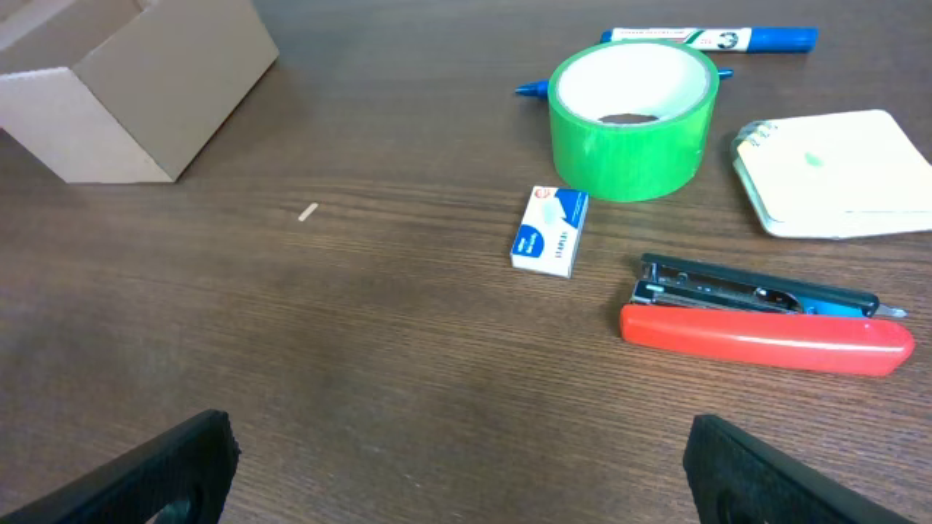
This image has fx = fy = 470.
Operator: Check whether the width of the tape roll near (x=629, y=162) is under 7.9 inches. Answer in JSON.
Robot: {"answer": true}
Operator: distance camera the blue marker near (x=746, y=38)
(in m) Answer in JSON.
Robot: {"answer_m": 0.325}
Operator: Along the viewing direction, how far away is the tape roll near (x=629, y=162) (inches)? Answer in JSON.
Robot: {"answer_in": 9.9}
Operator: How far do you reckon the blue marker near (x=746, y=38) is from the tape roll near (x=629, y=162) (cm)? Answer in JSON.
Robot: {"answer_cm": 16.6}
